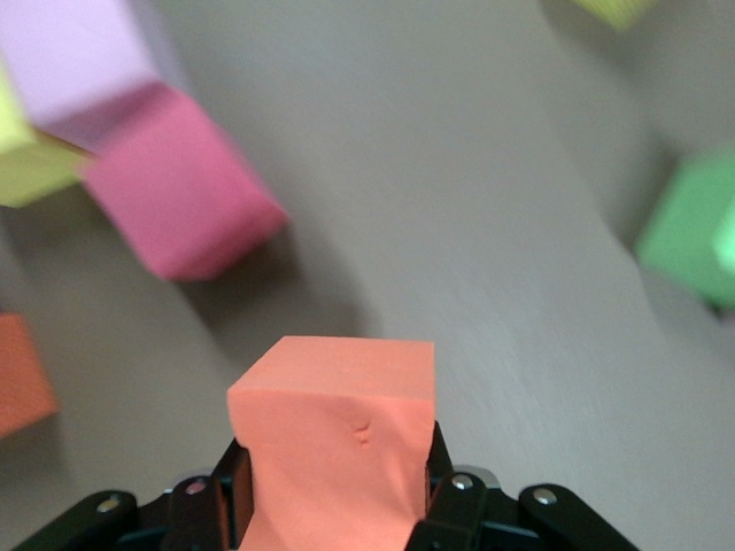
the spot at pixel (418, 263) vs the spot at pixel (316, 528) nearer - The spot at pixel (316, 528)
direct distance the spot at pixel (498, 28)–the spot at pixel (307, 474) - 246mm
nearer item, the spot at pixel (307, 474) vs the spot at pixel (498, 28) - The spot at pixel (307, 474)
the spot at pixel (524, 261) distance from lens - 250mm
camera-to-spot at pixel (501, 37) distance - 246mm
